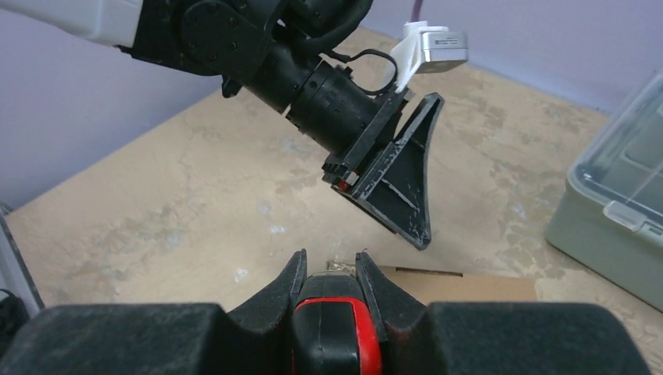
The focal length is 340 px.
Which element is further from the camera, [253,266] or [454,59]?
[253,266]

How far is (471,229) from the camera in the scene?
401 mm

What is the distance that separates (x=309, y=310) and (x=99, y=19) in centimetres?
18.2

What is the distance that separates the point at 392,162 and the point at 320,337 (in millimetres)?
194

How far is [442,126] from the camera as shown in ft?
1.683

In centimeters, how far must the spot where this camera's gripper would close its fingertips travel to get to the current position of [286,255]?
26.5

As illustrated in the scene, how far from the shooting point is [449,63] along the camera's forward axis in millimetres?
270

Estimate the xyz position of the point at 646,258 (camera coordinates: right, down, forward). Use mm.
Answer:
(264, 56, 286)

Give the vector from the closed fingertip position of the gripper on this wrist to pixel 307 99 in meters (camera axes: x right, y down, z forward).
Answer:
(-0.020, -0.094, 0.099)

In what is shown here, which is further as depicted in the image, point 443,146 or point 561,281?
point 443,146

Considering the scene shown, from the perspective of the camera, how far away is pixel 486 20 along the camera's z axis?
22.51 inches

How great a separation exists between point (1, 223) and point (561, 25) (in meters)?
0.859

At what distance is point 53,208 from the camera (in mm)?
482

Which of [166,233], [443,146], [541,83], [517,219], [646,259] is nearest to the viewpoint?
[646,259]

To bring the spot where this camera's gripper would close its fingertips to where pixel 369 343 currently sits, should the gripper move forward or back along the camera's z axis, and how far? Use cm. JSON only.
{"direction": "back", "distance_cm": 7.6}

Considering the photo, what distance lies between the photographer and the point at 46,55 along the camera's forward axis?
1.474 ft

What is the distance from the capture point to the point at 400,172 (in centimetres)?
26.8

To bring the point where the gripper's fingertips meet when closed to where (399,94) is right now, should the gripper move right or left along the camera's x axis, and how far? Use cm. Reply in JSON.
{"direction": "right", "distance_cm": 4.8}

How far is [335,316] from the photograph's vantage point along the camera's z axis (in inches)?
3.06

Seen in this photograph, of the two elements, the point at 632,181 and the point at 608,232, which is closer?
the point at 632,181

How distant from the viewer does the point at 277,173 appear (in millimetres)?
485

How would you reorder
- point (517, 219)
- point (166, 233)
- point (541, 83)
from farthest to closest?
point (541, 83), point (166, 233), point (517, 219)

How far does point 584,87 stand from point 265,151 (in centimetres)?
50.6

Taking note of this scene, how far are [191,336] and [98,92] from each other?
616mm

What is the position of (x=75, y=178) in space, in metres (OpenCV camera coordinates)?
(-0.403, -0.021, 0.515)

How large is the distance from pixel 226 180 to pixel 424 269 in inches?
11.66

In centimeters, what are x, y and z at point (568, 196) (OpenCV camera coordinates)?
(21.4, 0.4, 31.2)
